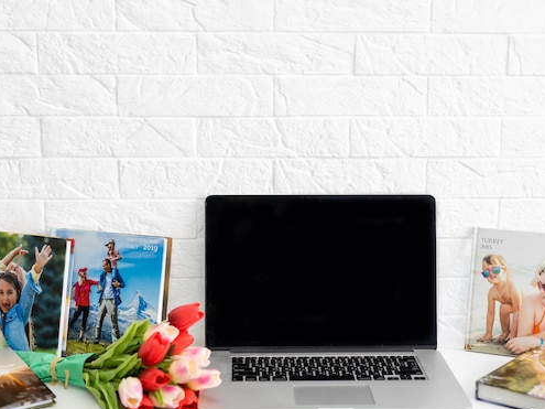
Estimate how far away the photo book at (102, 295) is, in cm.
140.9
